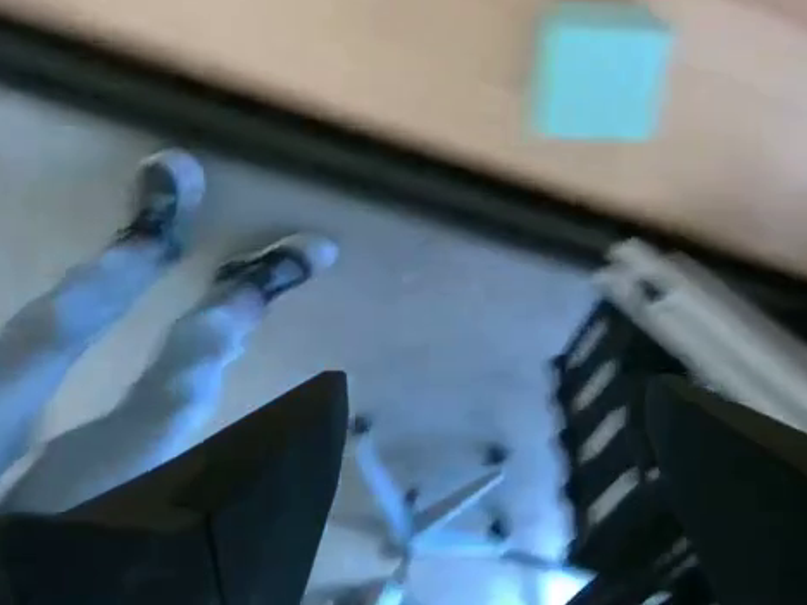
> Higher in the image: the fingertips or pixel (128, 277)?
pixel (128, 277)
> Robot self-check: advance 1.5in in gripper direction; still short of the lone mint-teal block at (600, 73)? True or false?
true
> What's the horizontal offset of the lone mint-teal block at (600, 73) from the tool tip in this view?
1.2in to the right
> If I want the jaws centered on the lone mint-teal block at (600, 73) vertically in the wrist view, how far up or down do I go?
2.3in up
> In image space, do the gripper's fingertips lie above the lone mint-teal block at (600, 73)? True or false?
false
